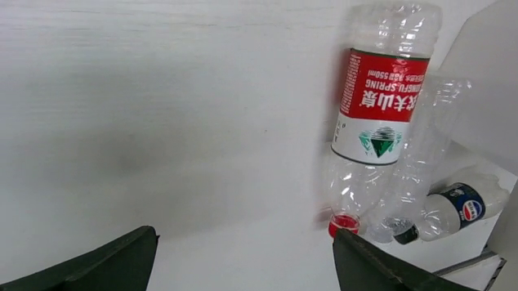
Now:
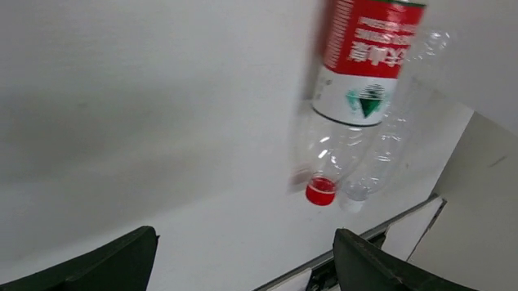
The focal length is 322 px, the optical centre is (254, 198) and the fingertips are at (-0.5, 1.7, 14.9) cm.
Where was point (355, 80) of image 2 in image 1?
[366, 123]
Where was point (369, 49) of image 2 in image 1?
[377, 96]
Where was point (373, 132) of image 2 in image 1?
[389, 171]
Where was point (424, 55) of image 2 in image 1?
[438, 102]
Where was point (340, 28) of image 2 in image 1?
[351, 79]
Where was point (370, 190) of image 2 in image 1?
[395, 231]
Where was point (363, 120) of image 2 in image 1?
[377, 159]
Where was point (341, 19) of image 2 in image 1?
[352, 72]
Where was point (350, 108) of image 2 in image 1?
[364, 148]
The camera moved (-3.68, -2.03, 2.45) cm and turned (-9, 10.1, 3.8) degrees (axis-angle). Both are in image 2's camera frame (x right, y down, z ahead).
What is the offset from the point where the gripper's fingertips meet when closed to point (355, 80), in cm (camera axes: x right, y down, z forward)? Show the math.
In image 1: (366, 123)
Lens distortion: small
With the camera's turn undone = (366, 123) rotated by (9, -10.1, -3.8) degrees = (303, 66)
Parallax in x = 303 - 355 = -52 px
Pixels from centre = 303 - 254 = 49 px
Depth = (focal length · move right - pixels from centre · move ahead) / parallax = (322 · (-3.68) - 49 · 2.45) / (-52) = (-1184.96 - 120.05) / (-52) = -1305.01 / (-52) = 25.1 cm
Right of the camera = (x - centre x) · depth / focal length = (355 - 254) · 25.1 / 322 = 7.9 cm
Down from the camera = (y - centre y) · depth / focal length = (80 - 198) · 25.1 / 322 = -9.2 cm
Offset = (right, down, depth) - fingertips = (7.9, -9.2, 25.1) - (-0.5, 1.7, 14.9) = (8.4, -10.9, 10.2) cm
Is that point where the fingertips would close? no
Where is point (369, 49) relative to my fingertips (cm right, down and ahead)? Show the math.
In image 1: (377, 96)
Lens distortion: small
With the camera's turn undone = (377, 96) rotated by (9, -10.1, -3.8) degrees = (313, 37)
Parallax in x = 313 - 369 = -56 px
Pixels from centre = 313 - 254 = 59 px
Depth = (focal length · move right - pixels from centre · move ahead) / parallax = (322 · (-3.68) - 59 · 2.45) / (-56) = (-1184.96 - 144.55) / (-56) = -1329.51 / (-56) = 23.7 cm
Right of the camera = (x - centre x) · depth / focal length = (369 - 254) · 23.7 / 322 = 8.5 cm
Down from the camera = (y - centre y) · depth / focal length = (49 - 198) · 23.7 / 322 = -11.0 cm
Offset = (right, down, depth) - fingertips = (8.5, -11.0, 23.7) - (-0.5, 1.7, 14.9) = (9.0, -12.7, 8.8) cm
Is that point where the fingertips would close? no
